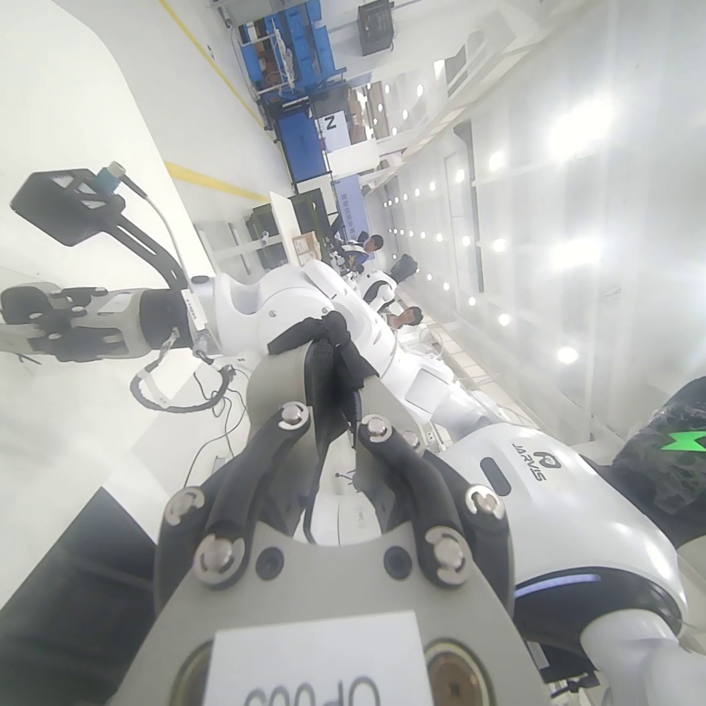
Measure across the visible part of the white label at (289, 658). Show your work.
True size ~ 3.3 cm
Edges: (212, 658), (423, 658)
Size in pixels = 423 - 212 = 211 px
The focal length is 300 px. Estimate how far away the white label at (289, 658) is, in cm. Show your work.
Distance from the camera = focal length * true size / size in pixels = 300 * 3.3 / 211 = 4.7 cm
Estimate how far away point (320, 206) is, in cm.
320.6
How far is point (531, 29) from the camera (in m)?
3.554
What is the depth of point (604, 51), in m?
2.988
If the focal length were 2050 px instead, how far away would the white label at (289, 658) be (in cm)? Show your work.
Distance from the camera = focal length * true size / size in pixels = 2050 * 3.3 / 211 = 32.1 cm
